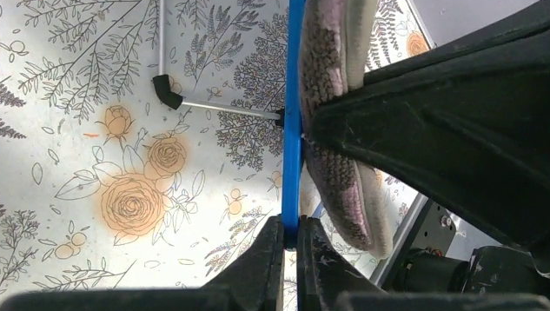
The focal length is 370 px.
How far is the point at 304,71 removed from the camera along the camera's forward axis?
0.11m

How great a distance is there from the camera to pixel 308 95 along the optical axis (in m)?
0.11

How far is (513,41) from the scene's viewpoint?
0.311ft

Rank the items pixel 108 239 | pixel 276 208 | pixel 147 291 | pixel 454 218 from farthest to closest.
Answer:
pixel 454 218 > pixel 276 208 > pixel 108 239 > pixel 147 291

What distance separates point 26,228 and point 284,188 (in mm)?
178

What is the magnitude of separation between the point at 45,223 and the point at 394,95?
0.22 metres

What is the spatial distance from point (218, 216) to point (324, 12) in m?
0.22

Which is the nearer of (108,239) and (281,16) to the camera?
(108,239)

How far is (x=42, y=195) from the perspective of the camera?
0.23 metres

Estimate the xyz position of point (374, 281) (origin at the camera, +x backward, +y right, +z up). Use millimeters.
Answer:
(-392, 108, -137)

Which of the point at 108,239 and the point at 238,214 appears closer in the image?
the point at 108,239

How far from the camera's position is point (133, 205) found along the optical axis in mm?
256

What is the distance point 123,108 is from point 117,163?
37 millimetres

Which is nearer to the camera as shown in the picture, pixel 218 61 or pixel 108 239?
pixel 108 239

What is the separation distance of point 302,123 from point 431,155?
42 mm

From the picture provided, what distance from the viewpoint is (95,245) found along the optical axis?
9.54 inches

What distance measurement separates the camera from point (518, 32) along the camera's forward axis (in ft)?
0.32

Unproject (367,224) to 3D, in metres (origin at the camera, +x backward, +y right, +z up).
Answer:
(-0.134, 0.034, -0.025)

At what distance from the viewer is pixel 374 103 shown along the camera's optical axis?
10.7cm

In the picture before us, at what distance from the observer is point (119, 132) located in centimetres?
25.4

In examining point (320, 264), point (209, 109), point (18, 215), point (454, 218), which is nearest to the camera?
point (320, 264)

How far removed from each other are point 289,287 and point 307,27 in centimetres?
7.4

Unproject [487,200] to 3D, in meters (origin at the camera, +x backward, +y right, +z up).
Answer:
(-0.110, 0.066, -0.014)
